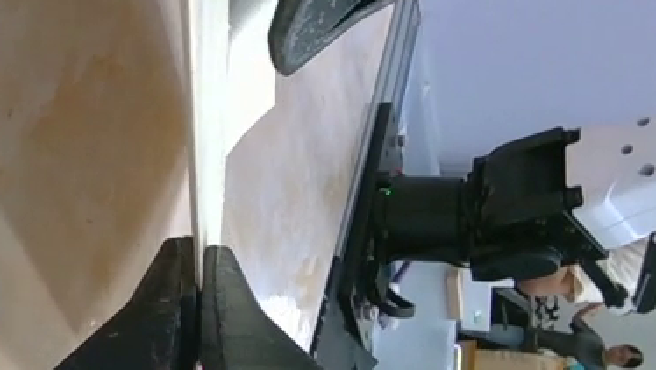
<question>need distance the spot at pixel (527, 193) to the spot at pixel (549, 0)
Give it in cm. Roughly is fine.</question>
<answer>35</answer>
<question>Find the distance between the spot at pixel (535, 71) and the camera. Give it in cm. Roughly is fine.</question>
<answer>85</answer>
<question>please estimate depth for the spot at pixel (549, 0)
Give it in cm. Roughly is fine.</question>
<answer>79</answer>
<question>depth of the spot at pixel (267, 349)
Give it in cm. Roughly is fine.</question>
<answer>9</answer>
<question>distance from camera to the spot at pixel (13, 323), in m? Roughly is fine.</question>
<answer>0.18</answer>
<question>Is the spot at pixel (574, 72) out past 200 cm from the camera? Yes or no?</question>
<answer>no</answer>
